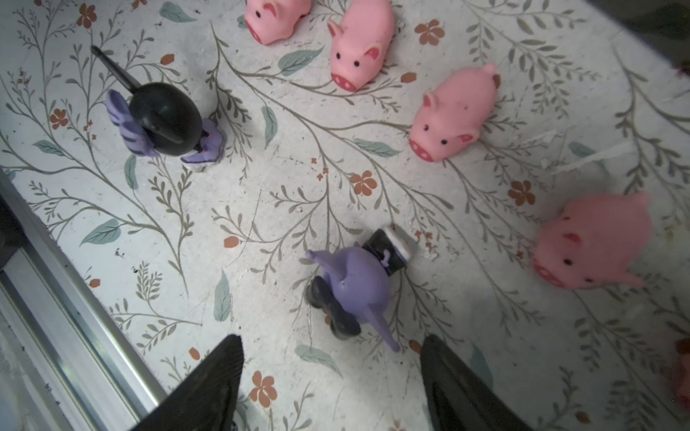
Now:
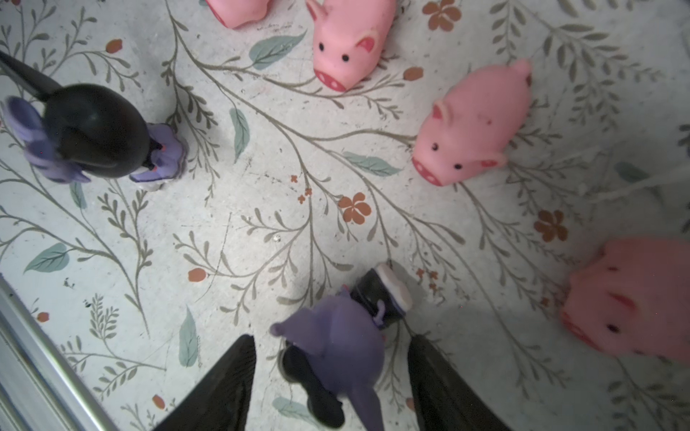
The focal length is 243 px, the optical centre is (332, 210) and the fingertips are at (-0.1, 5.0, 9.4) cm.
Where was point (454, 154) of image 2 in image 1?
[440, 132]
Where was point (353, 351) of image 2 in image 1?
[366, 279]
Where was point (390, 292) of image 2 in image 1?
[394, 244]
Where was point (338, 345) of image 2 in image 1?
[354, 274]
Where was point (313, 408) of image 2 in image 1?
[336, 323]
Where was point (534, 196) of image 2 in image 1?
[507, 170]
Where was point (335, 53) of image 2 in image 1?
[348, 60]
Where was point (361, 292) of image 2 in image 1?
[371, 245]
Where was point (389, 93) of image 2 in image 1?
[390, 92]
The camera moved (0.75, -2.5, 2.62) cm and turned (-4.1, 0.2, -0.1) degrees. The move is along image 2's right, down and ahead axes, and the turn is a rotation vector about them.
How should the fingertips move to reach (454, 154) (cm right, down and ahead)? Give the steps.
In image 1: (440, 132)
Lens distortion: small
Corrected for the turn = (440, 132) rotated by (4.1, -0.2, 0.1) degrees = (442, 113)
Shift in y = 113 - 154 = -41 px
Pixels from centre = 113 - 210 = -97 px
Depth = (focal length × move down - pixels from centre × move ahead) / shift = (243 × (-2.5) - (-97) × 2.62) / (-41) = (-607.5 - (-254.14)) / (-41) = -353.36 / (-41) = 8.6 cm
Right of the camera = (x - centre x) × depth / focal length = (454 - 332) × 8.6 / 243 = 4.3 cm
Down from the camera = (y - centre y) × depth / focal length = (154 - 210) × 8.6 / 243 = -2.0 cm
From the fingertips = (right, down, depth) - fingertips = (4.3, -2.0, 8.6) - (-0.1, 5.0, 9.4) = (4.4, -7.0, -0.8) cm
Is that point where the fingertips would close? no
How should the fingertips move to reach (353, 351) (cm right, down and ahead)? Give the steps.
In image 1: (366, 279)
Lens distortion: small
Corrected for the turn = (366, 279) rotated by (4.1, -0.2, 0.1) degrees = (364, 261)
Shift in y = 261 - 351 = -90 px
Pixels from centre = 261 - 210 = 51 px
Depth = (focal length × move down - pixels from centre × move ahead) / shift = (243 × (-2.5) - 51 × 2.62) / (-90) = (-607.5 - 133.62) / (-90) = -741.12 / (-90) = 8.2 cm
Right of the camera ≈ 0.7 cm
Down from the camera ≈ 4.5 cm
From the fingertips = (right, down, depth) - fingertips = (0.7, 4.5, 8.2) - (-0.1, 5.0, 9.4) = (0.8, -0.5, -1.2) cm
Is that point where the fingertips would close? maybe
